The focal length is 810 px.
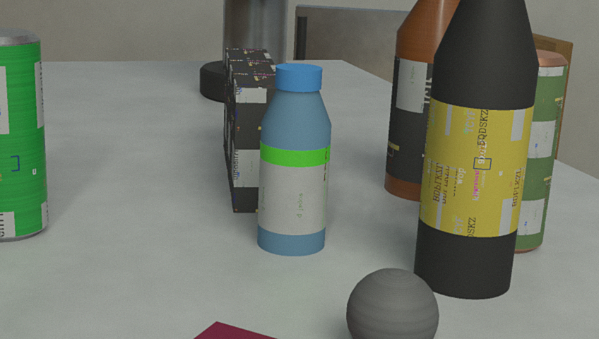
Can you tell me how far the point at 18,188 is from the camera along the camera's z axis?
520 mm

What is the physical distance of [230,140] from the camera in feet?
2.120

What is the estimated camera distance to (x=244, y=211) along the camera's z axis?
604mm

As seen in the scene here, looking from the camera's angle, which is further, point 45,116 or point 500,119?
point 45,116

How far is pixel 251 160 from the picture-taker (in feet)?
1.945

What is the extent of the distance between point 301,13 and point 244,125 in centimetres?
164.1

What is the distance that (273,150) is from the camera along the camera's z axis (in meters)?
0.514

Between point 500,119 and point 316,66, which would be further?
point 316,66

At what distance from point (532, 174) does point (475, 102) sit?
109mm

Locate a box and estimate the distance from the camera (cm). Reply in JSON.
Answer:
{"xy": [245, 121], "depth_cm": 58.4}

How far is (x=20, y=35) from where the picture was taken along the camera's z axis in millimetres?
503

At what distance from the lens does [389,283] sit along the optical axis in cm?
39.1

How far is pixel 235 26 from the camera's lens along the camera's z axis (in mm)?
962

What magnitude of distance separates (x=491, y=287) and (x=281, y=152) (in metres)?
0.153

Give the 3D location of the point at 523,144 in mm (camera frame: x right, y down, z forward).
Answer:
(128, -14, 463)

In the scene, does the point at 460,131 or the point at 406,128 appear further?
the point at 406,128

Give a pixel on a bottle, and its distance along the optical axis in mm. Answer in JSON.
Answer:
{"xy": [294, 164], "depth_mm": 512}

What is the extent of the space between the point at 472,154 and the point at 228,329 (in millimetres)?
166

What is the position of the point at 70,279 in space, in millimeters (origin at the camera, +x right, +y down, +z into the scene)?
(-136, 65, 482)
